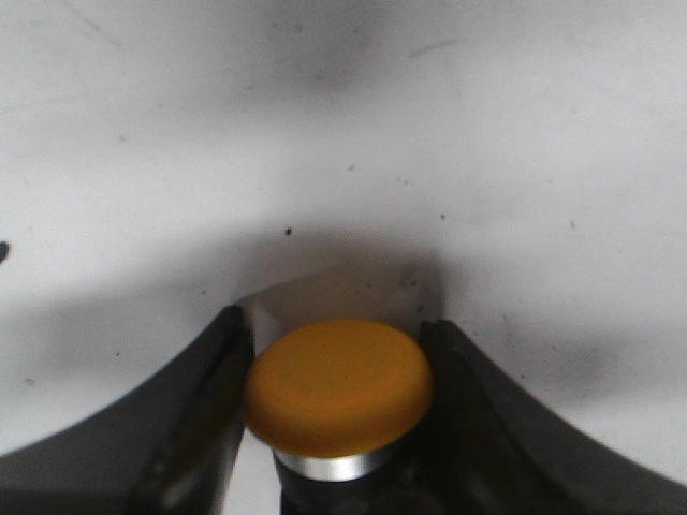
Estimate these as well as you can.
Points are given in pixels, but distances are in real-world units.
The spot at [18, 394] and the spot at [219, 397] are 6 cm apart.
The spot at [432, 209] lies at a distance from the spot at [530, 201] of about 2 cm.
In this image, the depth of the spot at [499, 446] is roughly 8 cm.
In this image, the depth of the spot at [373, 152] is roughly 11 cm.
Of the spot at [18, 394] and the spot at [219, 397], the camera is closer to the spot at [219, 397].
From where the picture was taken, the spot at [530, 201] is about 11 cm away.
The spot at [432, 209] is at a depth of 11 cm.
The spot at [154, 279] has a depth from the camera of 11 cm.
